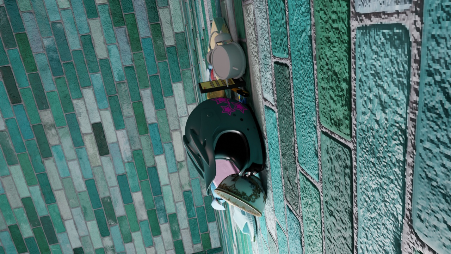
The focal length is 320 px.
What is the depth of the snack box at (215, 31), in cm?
107.8
